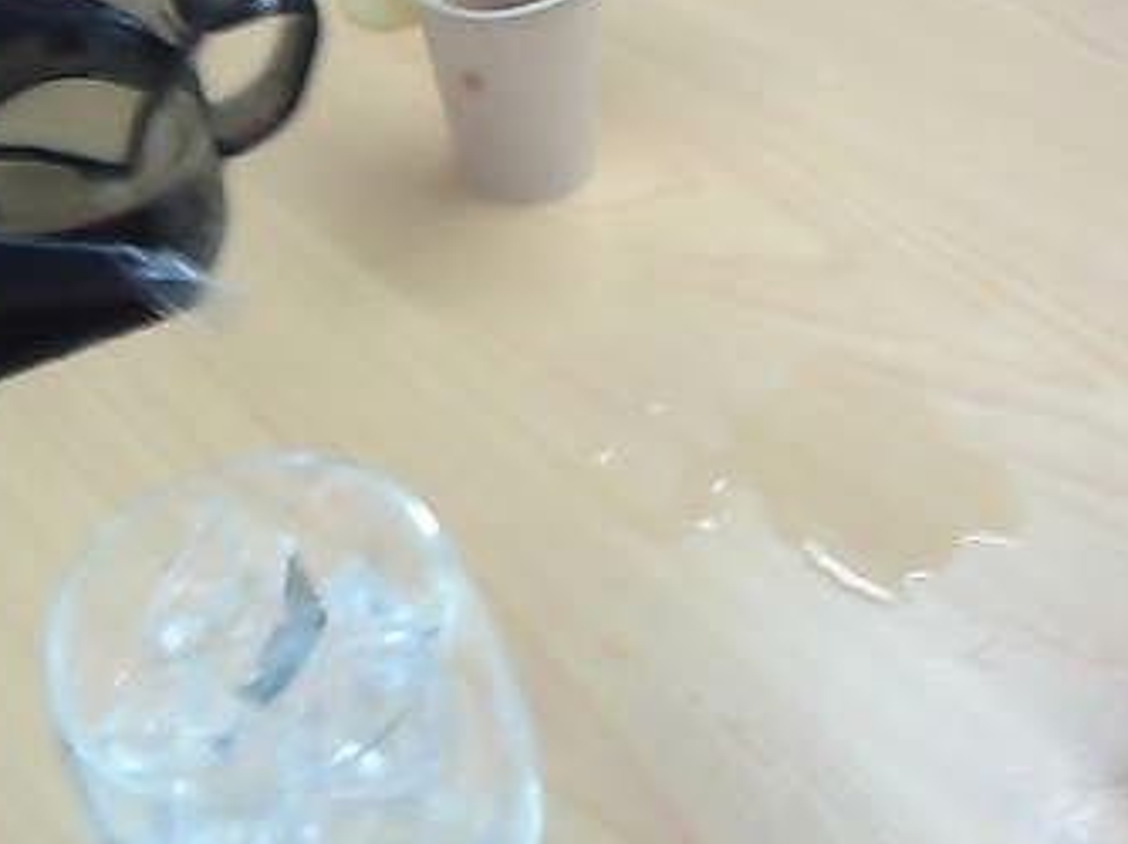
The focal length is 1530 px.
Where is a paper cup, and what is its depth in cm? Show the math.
Position in the image: (515, 35)
Edge pixels: (427, 43), (595, 57)
Size in the image = √((595 - 427)² + (57 - 43)²) = 169 px
Real size ≈ 6.0 cm
Distance from the camera = focal length · real size / size in the image = 1530 · 6.0 / 169 = 54.3 cm
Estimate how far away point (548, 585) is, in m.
0.469
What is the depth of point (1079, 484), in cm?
45.8
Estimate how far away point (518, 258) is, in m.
0.573
